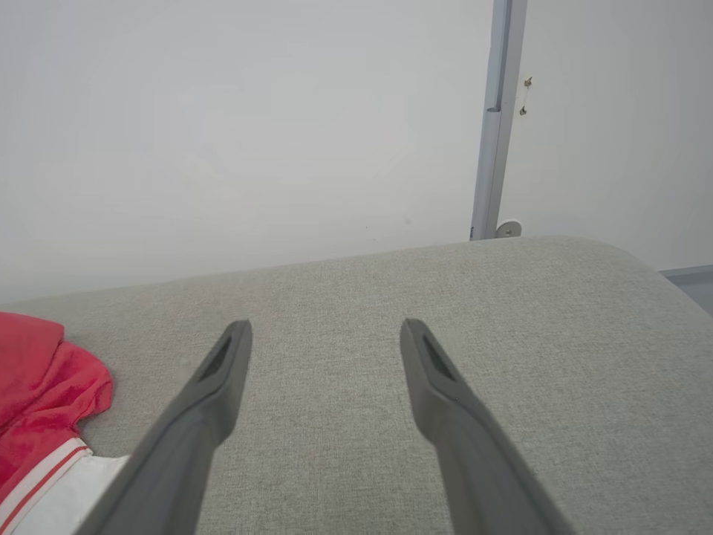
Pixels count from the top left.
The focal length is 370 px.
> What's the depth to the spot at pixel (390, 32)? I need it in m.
~0.449 m
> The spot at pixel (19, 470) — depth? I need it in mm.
~213 mm
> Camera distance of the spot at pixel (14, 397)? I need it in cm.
~23.3 cm
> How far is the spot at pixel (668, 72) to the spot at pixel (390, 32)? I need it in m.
~0.427 m
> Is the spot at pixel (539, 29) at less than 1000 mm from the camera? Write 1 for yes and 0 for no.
1
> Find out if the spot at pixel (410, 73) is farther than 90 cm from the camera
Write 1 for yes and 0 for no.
0
